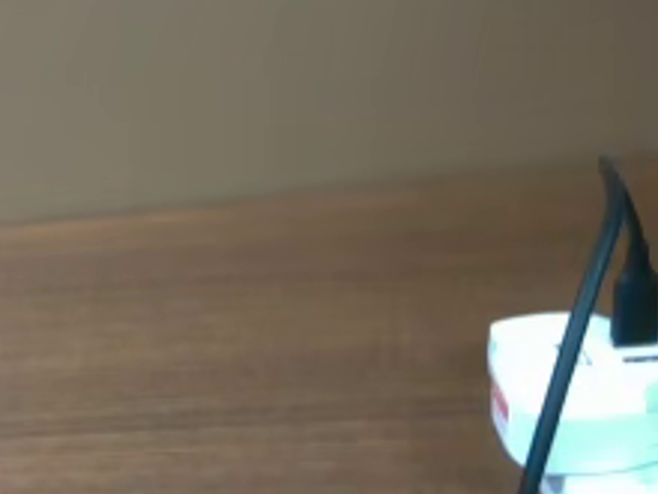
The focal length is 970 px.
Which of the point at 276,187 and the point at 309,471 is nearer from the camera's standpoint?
the point at 309,471

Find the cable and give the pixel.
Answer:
(545,441)

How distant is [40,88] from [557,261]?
0.31 metres

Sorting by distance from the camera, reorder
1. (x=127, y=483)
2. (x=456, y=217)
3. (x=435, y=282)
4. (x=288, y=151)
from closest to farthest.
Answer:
1. (x=127, y=483)
2. (x=435, y=282)
3. (x=456, y=217)
4. (x=288, y=151)

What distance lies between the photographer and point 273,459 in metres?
0.40

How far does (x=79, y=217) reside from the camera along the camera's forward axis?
618 millimetres

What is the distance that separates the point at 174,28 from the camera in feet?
1.90

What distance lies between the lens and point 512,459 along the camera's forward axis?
0.40 m

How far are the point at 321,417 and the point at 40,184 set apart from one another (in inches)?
11.21

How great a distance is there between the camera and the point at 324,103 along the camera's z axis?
0.61 metres

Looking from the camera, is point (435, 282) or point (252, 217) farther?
point (252, 217)

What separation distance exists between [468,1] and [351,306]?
210 mm

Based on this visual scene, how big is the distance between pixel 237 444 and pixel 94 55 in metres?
0.28

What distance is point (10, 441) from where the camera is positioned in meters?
0.41

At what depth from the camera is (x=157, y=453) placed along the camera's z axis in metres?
0.40

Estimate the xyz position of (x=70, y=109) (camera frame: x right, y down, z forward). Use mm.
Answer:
(-161, -87, 591)

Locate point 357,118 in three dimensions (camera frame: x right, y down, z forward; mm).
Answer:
(15, -80, 621)

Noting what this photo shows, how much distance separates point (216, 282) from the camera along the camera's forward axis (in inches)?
20.87
